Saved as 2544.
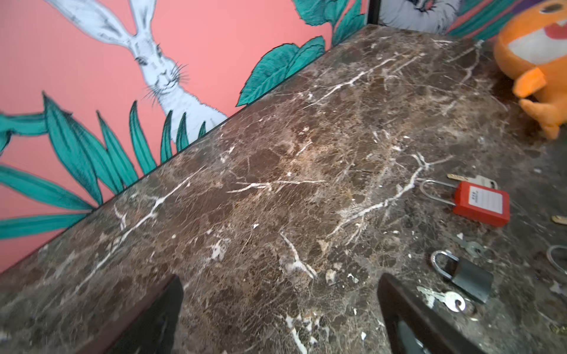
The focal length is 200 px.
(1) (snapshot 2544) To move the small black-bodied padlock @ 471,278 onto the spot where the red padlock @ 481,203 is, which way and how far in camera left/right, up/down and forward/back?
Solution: right 44 mm, up 67 mm, forward 32 mm
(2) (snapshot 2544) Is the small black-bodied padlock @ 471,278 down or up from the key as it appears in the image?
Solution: down
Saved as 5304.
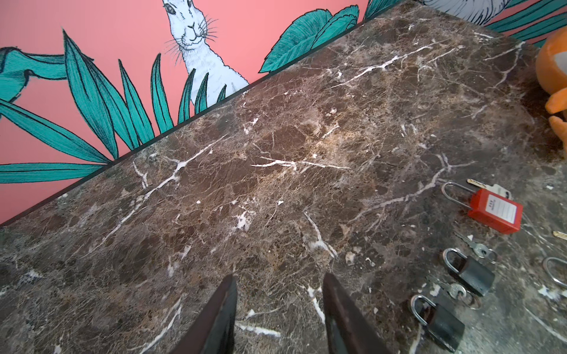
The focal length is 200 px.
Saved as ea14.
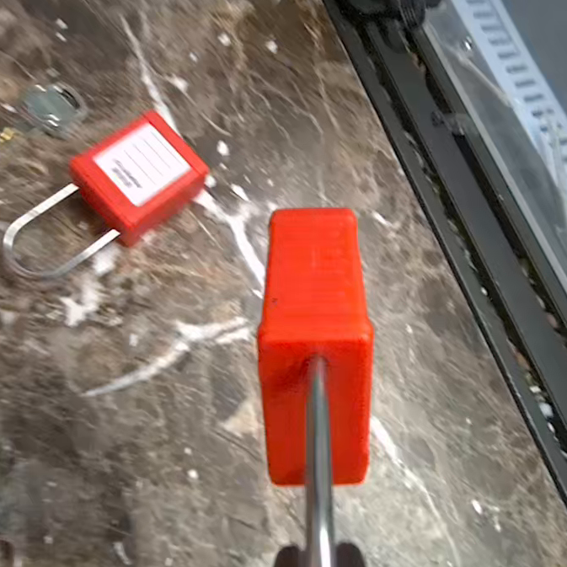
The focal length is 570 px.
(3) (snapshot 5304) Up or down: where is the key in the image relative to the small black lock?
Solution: up
